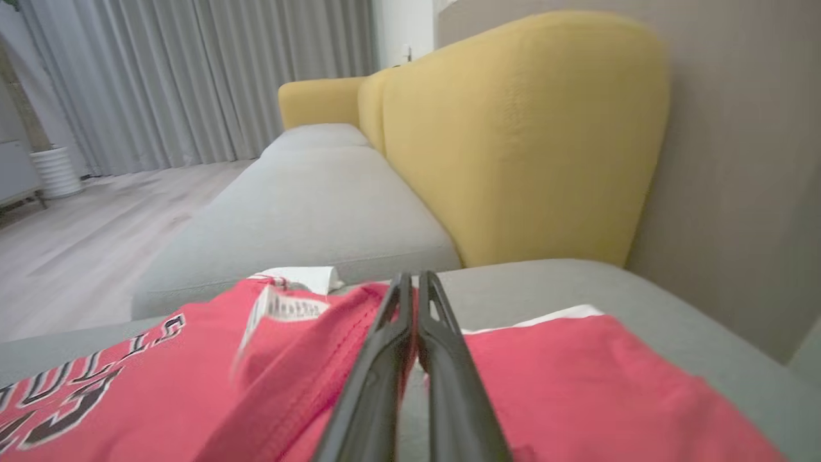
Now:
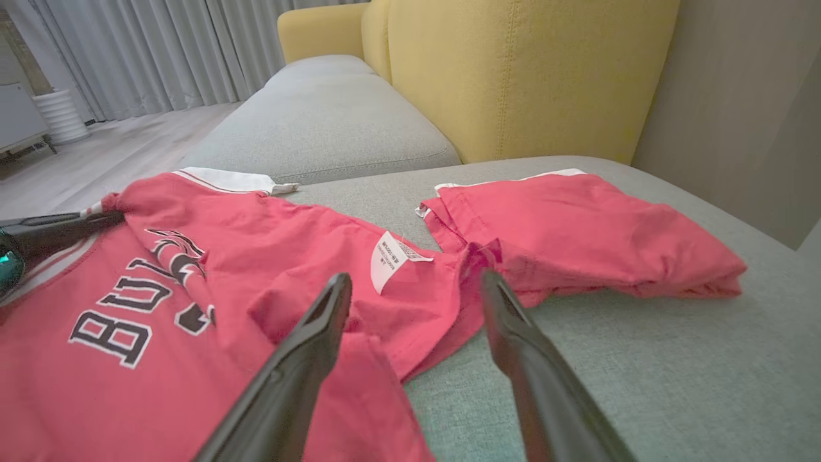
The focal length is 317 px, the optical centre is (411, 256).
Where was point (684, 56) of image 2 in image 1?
[675, 158]
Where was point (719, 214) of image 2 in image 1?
[739, 351]
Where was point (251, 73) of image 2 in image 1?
[250, 133]
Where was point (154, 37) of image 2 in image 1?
[159, 100]
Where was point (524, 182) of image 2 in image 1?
[536, 333]
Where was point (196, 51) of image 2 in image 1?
[198, 114]
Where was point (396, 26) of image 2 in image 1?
[391, 106]
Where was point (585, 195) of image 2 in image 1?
[607, 358]
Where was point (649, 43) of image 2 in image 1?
[641, 148]
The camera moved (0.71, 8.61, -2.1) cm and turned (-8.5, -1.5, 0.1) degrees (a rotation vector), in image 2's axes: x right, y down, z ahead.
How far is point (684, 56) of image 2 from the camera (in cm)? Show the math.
Same point in image 1: (675, 158)
Lens distortion: too large to triangulate
Depth ≈ 47.2 cm
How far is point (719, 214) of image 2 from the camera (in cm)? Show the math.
Same point in image 1: (739, 351)
Lens distortion: too large to triangulate
Depth ≈ 30.0 cm
